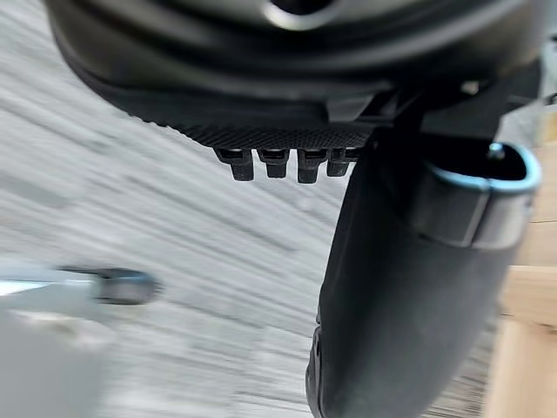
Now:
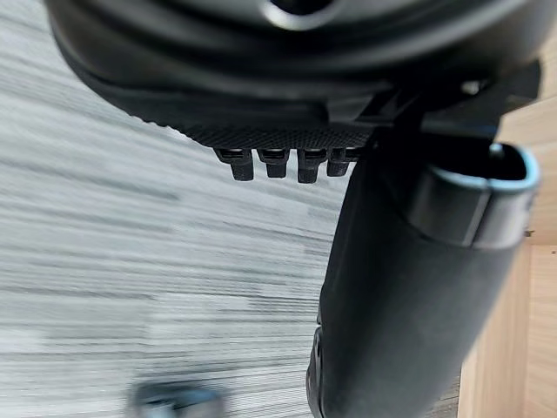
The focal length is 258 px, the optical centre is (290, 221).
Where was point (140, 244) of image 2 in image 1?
[251, 290]
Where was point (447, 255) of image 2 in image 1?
on the gripper
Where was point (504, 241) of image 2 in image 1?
on the gripper
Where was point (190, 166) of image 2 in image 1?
[295, 237]
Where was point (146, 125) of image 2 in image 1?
[276, 203]
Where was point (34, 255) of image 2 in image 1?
[185, 285]
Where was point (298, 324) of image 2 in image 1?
hidden
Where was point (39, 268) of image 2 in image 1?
[185, 295]
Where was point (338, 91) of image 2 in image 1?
on the gripper
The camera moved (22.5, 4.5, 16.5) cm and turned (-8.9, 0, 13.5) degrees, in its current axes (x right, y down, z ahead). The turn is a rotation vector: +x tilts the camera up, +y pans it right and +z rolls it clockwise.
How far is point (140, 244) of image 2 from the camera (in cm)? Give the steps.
In image 1: (251, 290)
Lens distortion: small
Corrected for the turn = (251, 290) rotated by (8.9, 0, -13.5) degrees = (264, 256)
Disparity in x = 264 - 140 = 124 px
Pixels from centre = 264 - 290 = -26 px
Depth = (focal length * move right - pixels from centre * move ahead) / disparity = (258 * 22.5 - (-26) * 16.5) / 124 = (5805 - (-429)) / 124 = 6234 / 124 = 50.3 cm
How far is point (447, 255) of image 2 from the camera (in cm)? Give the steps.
In image 1: it moves with the camera, so can't triangulate
Estimated depth ~ 4.8 cm
